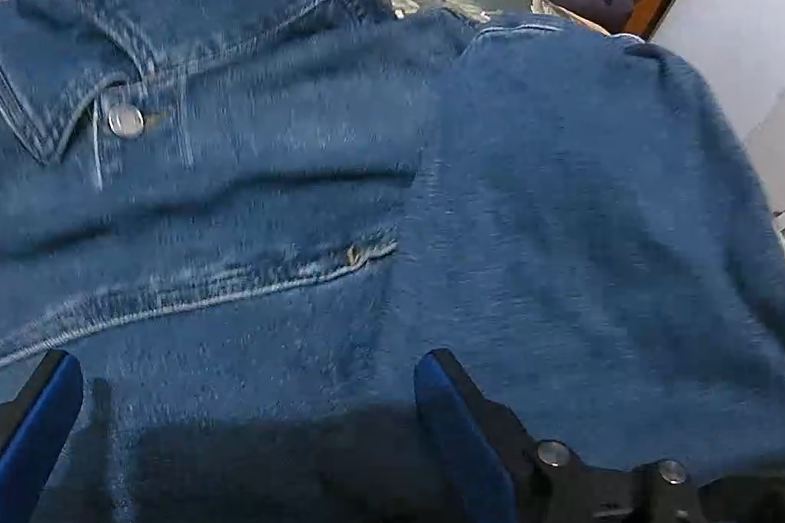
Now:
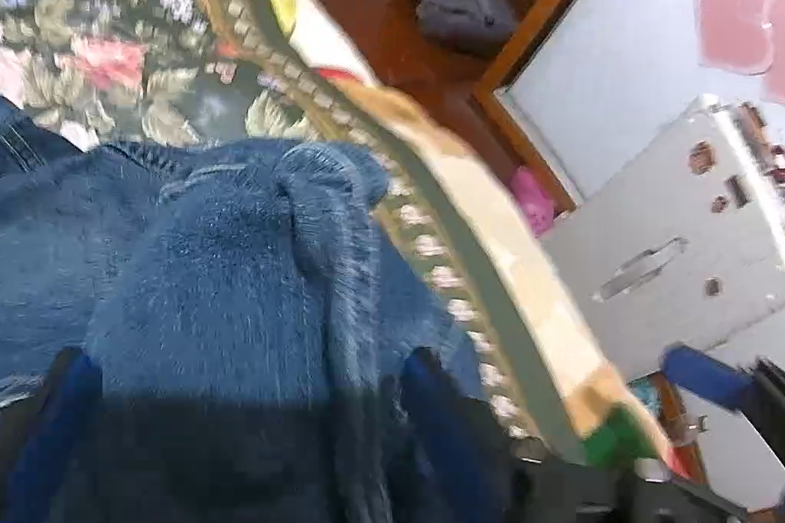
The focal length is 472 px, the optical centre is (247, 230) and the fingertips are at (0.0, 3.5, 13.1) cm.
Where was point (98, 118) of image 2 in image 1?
[402, 2]
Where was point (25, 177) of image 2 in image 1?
[361, 33]
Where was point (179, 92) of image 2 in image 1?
out of view
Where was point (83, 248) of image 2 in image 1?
[440, 98]
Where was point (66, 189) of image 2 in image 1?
[412, 44]
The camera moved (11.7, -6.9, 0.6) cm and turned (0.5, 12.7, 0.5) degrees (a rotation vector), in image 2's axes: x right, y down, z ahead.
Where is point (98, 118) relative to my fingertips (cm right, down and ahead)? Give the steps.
In image 1: (402, 2)
Lens distortion: too large to triangulate
Depth by eye ≈ 25.1 cm
Right of the camera ≈ -8.4 cm
Down from the camera ≈ -6.3 cm
From the fingertips = (right, down, depth) - fingertips = (-8.4, -6.3, 25.1) - (0.0, 3.5, 13.1) = (-8.4, -9.8, 12.0) cm
Between the fingers? no
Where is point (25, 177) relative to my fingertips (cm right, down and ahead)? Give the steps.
In image 1: (361, 33)
Lens distortion: too large to triangulate
Depth by eye ≈ 20.8 cm
Right of the camera ≈ -10.7 cm
Down from the camera ≈ -2.5 cm
From the fingertips = (right, down, depth) - fingertips = (-10.7, -2.5, 20.8) - (0.0, 3.5, 13.1) = (-10.7, -6.0, 7.7) cm
Between the fingers? no
